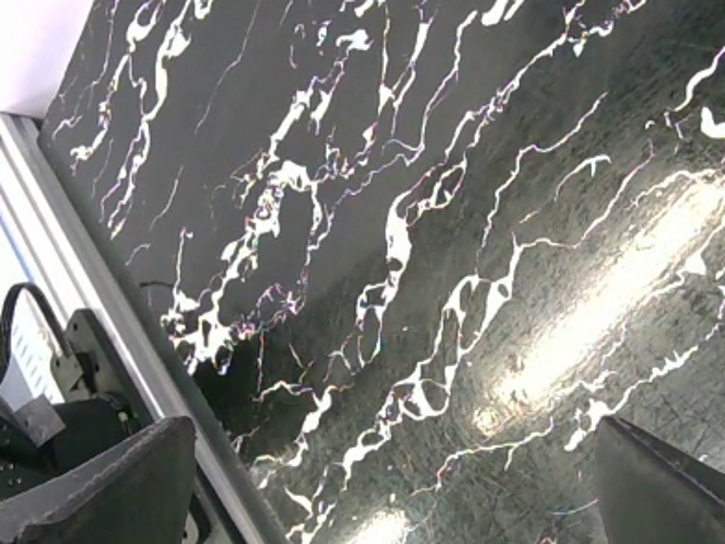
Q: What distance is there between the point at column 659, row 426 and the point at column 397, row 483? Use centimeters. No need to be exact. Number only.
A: 14
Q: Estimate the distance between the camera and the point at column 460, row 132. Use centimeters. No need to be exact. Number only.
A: 33
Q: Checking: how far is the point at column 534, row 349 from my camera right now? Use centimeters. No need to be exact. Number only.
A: 31
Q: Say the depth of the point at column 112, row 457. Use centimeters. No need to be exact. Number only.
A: 12
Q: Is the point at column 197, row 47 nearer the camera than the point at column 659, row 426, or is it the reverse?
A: point at column 659, row 426
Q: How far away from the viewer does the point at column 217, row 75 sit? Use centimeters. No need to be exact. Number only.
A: 45
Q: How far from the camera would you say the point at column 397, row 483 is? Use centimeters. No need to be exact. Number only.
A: 35
